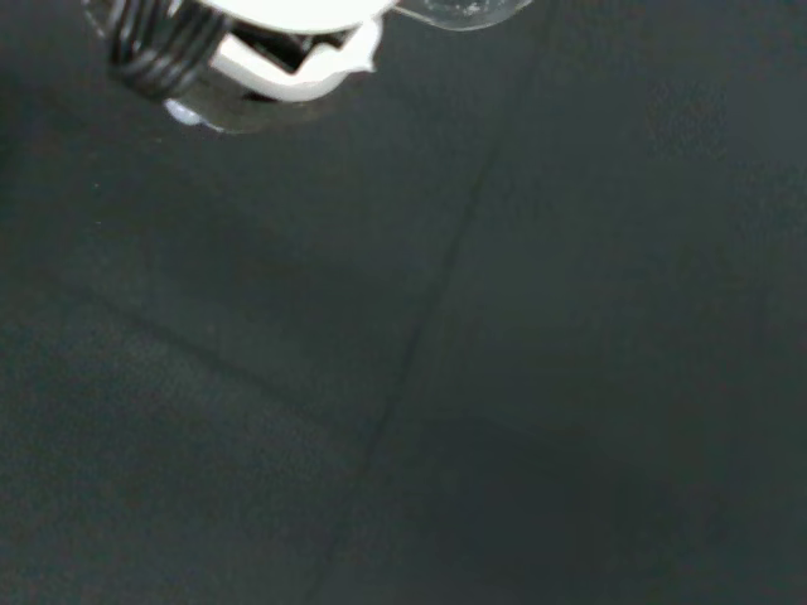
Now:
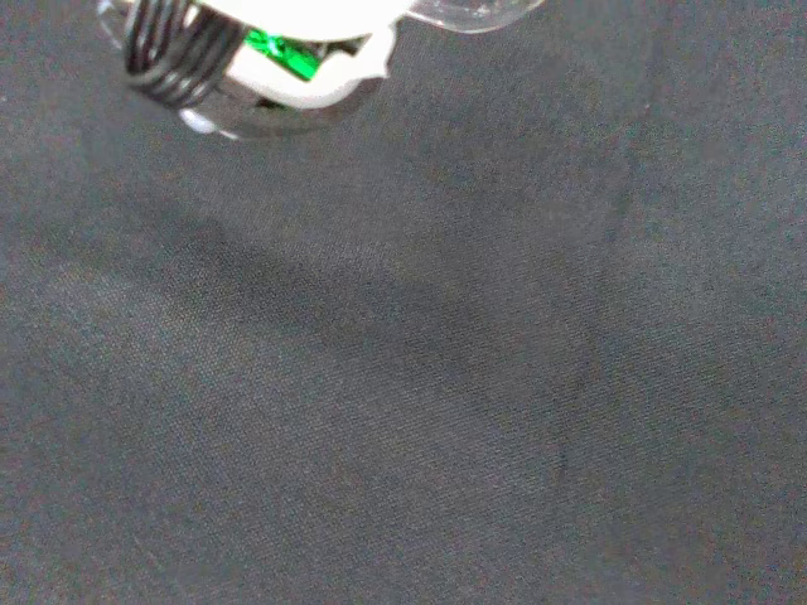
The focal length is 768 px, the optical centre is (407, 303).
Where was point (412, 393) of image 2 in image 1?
[301, 420]
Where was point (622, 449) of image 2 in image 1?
[393, 457]
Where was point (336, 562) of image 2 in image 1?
[254, 500]
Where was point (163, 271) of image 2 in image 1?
[183, 341]
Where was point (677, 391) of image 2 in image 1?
[423, 431]
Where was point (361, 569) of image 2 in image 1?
[266, 504]
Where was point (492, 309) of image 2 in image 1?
[346, 380]
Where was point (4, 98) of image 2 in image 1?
[100, 225]
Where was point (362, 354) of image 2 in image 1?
[279, 397]
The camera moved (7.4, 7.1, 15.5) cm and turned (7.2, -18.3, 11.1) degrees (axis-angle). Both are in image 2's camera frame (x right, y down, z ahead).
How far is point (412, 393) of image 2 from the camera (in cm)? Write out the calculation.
In image 1: (301, 420)
Lens distortion: small
With the camera's turn undone = (301, 420) rotated by (-7.2, 18.3, -11.1) degrees = (583, 518)
Shift in x = 583 − 412 = 171 px
Pixels from centre = 583 − 407 = 176 px
Depth = (focal length × move right − pixels from centre × move ahead) / shift = (768 × 7.4 − 176 × 15.5) / 171 = (5683.2 − 2728) / 171 = 2955.2 / 171 = 17.3 cm
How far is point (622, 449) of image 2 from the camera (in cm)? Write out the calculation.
In image 1: (393, 457)
Lens distortion: small
With the camera's turn undone = (393, 457) rotated by (-7.2, 18.3, -11.1) degrees = (692, 547)
Shift in y = 547 − 449 = 98 px
Pixels from centre = 547 − 303 = 244 px
Depth = (focal length × move down − pixels from centre × move ahead) / shift = (768 × 7.1 − 244 × 15.5) / 98 = (5452.8 − 3782) / 98 = 1670.8 / 98 = 17.0 cm
